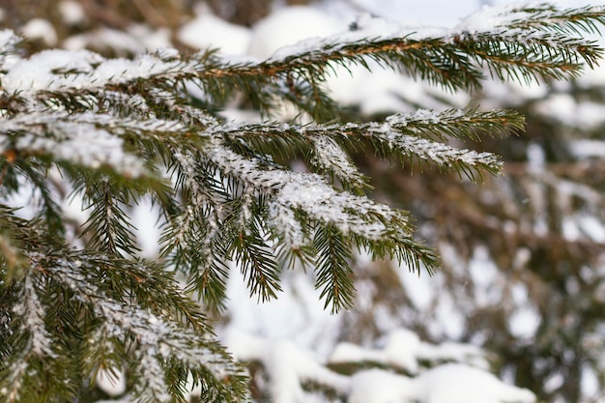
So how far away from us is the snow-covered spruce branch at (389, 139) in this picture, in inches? Close to 28.2 inches.
